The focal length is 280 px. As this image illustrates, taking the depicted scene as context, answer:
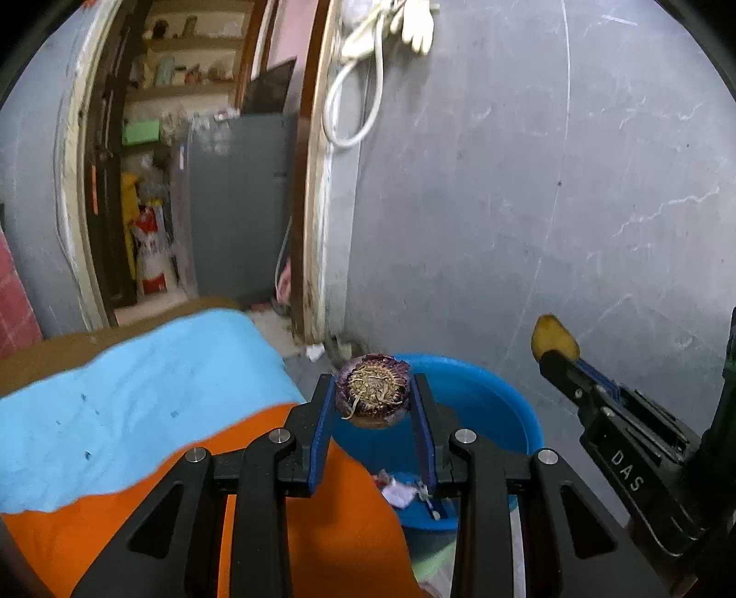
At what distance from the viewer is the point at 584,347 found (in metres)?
0.44

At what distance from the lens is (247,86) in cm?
105.1

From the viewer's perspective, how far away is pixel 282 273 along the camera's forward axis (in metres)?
1.19

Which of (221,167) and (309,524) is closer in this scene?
(309,524)

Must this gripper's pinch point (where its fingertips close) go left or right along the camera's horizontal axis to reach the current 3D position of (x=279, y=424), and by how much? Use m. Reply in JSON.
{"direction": "left", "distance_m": 0.050}

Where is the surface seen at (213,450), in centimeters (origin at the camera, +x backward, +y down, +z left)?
(-12.3, 7.6, 8.4)

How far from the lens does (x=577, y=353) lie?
0.457 feet

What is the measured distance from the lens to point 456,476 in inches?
2.46

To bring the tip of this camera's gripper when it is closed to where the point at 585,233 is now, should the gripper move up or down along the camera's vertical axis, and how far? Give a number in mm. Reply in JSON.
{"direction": "up", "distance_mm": 175}

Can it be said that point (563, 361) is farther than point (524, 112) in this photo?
No

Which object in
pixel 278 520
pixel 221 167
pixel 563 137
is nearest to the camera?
pixel 278 520

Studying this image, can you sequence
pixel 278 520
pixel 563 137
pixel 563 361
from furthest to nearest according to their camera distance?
pixel 563 137, pixel 563 361, pixel 278 520

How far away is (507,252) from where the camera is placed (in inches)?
20.96

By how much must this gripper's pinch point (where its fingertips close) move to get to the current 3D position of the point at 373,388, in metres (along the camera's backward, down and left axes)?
(0.022, -0.004, -0.002)

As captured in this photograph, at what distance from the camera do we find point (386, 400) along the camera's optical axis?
0.342 ft

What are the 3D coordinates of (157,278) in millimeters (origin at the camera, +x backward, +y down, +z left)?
(-1225, -170, 1162)

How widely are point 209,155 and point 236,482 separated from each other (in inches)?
42.47

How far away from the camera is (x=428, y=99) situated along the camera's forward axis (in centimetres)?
54.7

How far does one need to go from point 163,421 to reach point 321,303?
0.85 meters

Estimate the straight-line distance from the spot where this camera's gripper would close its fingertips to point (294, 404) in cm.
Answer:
5.9

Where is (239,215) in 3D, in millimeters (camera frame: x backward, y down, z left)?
(-981, -369, 506)

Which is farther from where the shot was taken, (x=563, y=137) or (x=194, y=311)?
(x=563, y=137)

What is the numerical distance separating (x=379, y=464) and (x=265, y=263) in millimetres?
976

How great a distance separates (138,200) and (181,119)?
596mm

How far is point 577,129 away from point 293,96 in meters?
1.02

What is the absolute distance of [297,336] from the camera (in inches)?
42.63

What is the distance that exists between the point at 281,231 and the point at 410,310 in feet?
2.28
